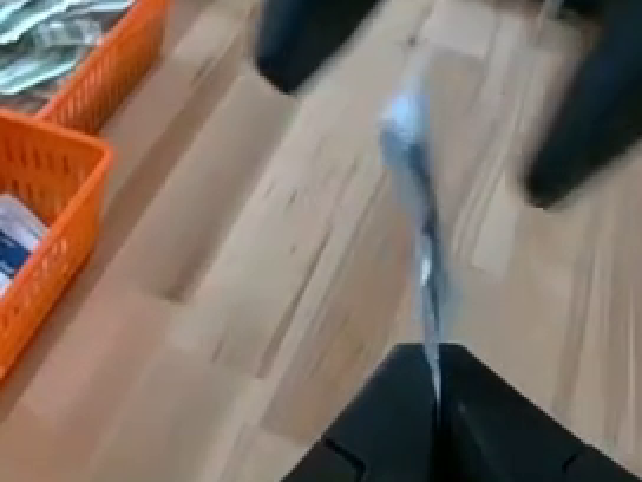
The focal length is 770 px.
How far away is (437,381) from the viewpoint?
9.2cm

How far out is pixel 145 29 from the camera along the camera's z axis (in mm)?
420

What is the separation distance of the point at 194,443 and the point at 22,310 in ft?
0.28

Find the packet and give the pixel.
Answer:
[426, 313]

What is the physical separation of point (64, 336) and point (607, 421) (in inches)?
9.43

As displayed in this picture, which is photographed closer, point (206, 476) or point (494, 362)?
point (206, 476)

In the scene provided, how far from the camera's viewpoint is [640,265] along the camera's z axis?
387 millimetres

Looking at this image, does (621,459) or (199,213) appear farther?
(199,213)

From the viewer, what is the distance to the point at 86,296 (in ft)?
1.15

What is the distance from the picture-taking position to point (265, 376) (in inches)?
13.03

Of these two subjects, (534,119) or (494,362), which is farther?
(534,119)

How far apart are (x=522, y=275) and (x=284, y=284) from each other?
0.389ft

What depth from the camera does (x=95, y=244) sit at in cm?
36.1

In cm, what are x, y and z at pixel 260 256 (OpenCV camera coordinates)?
(-2.9, 0.8, 37.2)

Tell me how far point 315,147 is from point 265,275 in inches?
3.64

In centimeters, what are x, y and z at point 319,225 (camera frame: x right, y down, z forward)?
(0.0, -0.8, 38.7)

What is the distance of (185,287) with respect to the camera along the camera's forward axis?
357 mm

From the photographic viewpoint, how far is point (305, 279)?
0.37m
